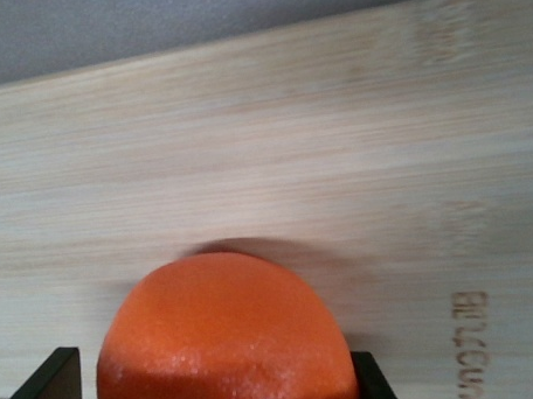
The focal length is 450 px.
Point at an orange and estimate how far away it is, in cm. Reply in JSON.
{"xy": [228, 382], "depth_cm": 10.8}
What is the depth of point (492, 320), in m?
0.141
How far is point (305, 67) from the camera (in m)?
0.124
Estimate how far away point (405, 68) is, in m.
0.118
